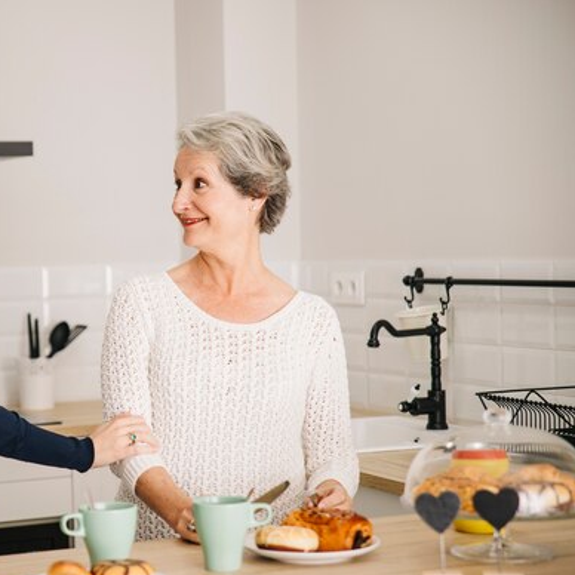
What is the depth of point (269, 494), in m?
2.03
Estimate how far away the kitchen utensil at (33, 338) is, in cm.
428.9
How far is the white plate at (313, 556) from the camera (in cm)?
182.8
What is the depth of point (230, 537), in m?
1.79
